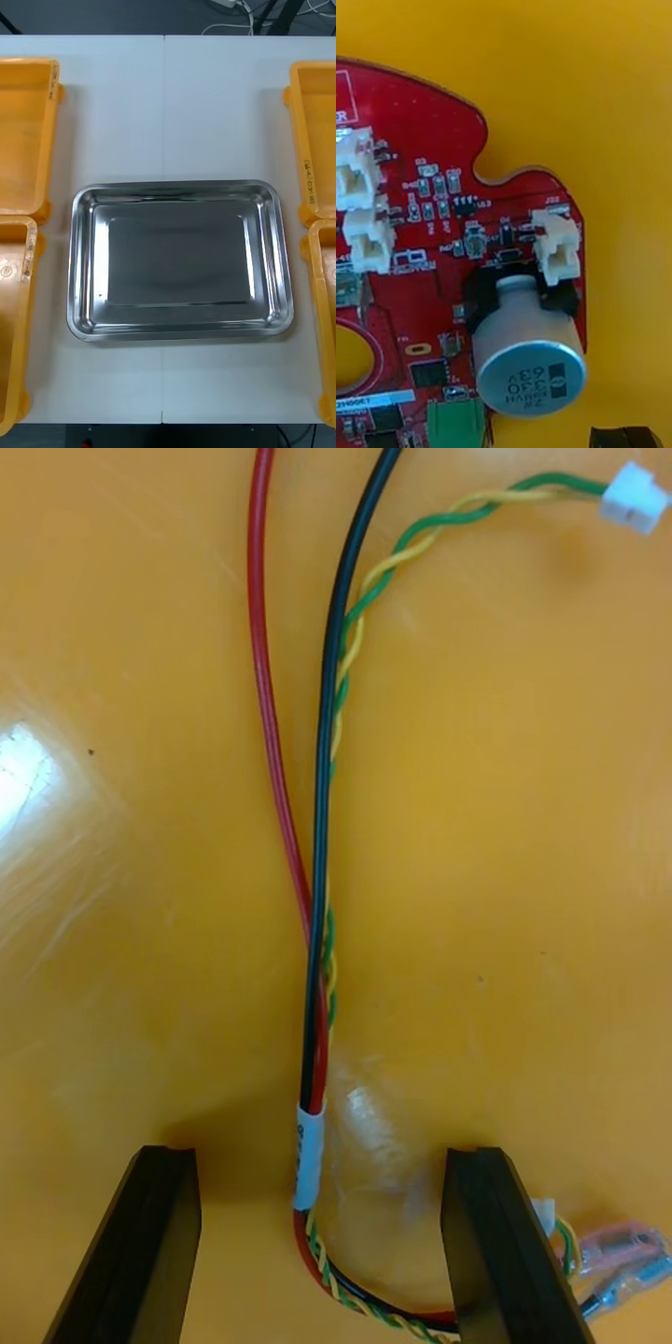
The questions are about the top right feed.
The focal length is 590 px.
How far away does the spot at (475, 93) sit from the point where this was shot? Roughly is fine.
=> about 9 cm
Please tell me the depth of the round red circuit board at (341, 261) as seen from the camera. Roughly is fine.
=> about 9 cm
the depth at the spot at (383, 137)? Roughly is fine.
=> about 8 cm
